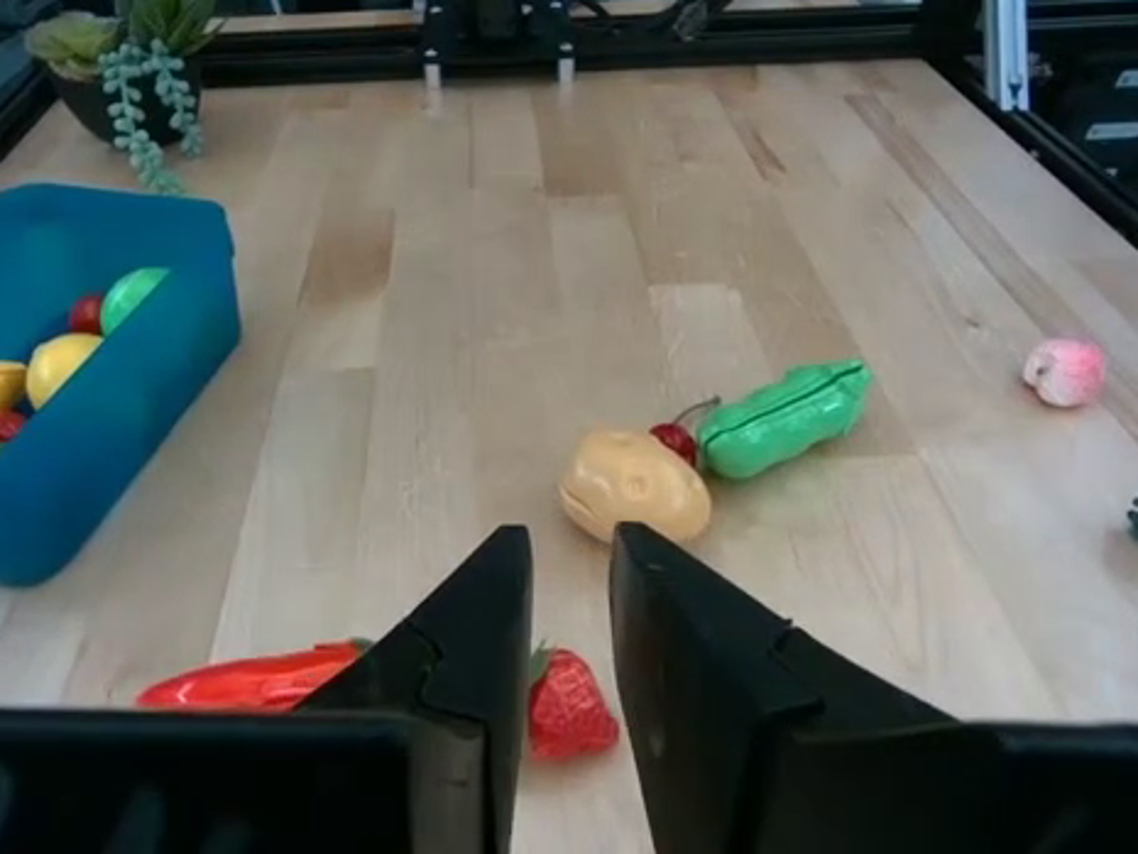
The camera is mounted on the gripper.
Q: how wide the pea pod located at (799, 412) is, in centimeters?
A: ~2.8 cm
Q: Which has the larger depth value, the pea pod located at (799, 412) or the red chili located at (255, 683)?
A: the pea pod
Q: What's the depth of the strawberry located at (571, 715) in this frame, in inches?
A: ~9.2 in
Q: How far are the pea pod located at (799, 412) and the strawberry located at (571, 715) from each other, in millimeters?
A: ~157 mm
